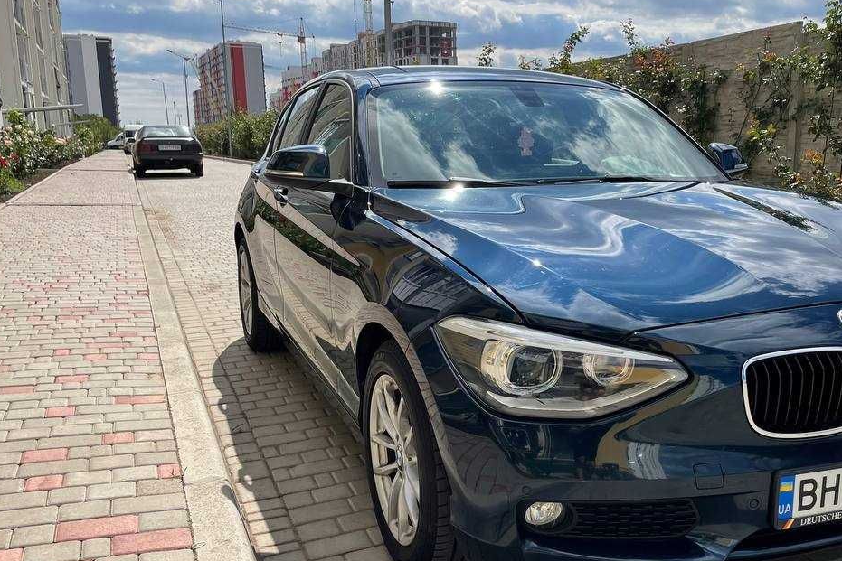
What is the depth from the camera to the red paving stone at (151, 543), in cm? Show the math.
Edges: (111, 544), (190, 538)
True span across the line of sight ≈ 27.8 cm
Span in pixels = sqrt((190 - 111)^2 + (544 - 538)^2) = 79 px
Focal length ≈ 890 px
Distance = focal length * true span / span in pixels = 890 * 27.8 / 79 = 313.2 cm
